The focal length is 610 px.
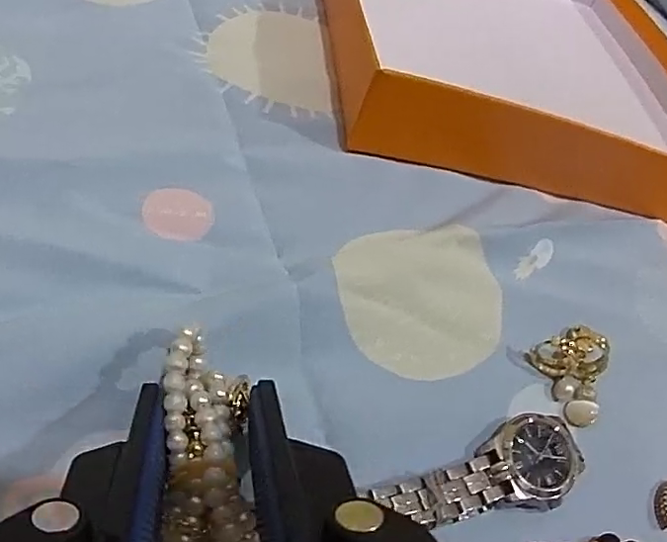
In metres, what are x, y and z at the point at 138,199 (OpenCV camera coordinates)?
(-0.051, -0.019, 0.154)

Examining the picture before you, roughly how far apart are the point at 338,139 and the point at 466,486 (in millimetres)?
112

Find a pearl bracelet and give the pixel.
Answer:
[200,492]

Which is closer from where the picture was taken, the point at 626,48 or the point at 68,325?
the point at 68,325

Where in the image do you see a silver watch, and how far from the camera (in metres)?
(491, 477), 0.136 metres

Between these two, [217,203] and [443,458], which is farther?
[217,203]

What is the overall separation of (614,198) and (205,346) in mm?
164

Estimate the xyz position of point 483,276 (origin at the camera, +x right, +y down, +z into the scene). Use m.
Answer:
(0.044, 0.002, 0.175)

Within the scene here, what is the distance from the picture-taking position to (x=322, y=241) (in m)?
0.164

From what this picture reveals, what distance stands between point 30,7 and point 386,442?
0.624 feet

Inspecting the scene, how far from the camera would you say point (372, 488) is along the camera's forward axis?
0.128 meters

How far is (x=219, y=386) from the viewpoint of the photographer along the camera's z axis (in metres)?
0.122

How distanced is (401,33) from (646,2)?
0.349 meters

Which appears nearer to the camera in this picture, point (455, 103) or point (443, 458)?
point (443, 458)

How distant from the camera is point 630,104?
0.288 m

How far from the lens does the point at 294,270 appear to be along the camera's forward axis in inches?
6.13

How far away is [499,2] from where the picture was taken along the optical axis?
30.8cm

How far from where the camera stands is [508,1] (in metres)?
0.313

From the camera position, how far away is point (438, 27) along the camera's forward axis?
263 mm
